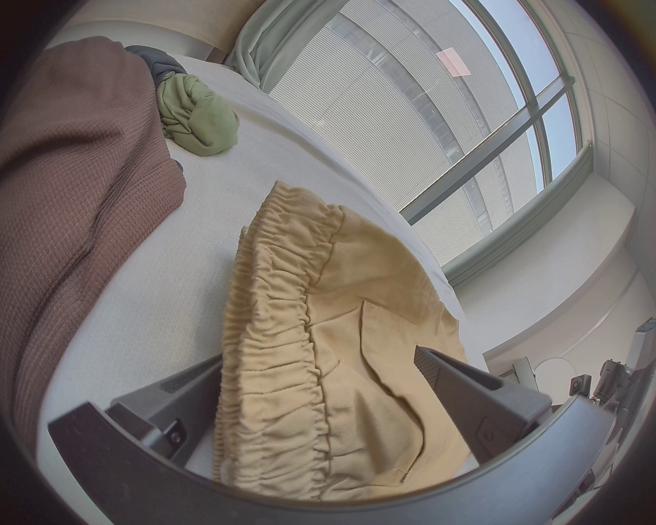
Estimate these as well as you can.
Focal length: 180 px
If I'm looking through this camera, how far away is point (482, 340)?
about 128.3 cm
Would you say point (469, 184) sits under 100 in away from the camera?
yes
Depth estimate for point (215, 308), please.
about 7.9 cm
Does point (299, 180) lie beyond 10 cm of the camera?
yes
